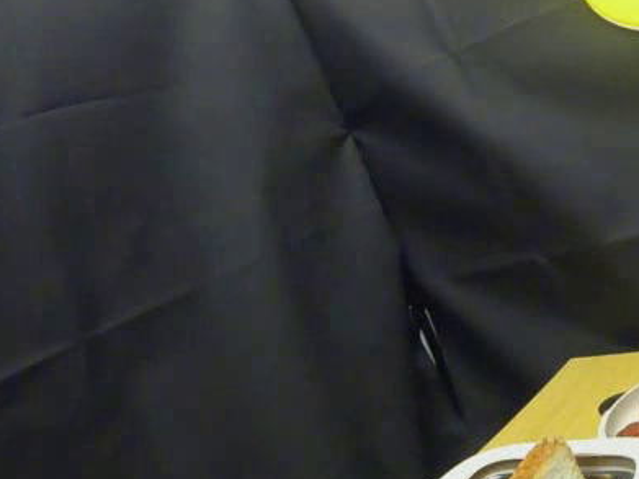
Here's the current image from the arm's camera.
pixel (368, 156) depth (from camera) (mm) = 965
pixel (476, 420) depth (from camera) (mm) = 915
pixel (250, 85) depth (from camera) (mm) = 903
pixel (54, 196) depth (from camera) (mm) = 692
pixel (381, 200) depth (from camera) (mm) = 972
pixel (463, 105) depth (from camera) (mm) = 797
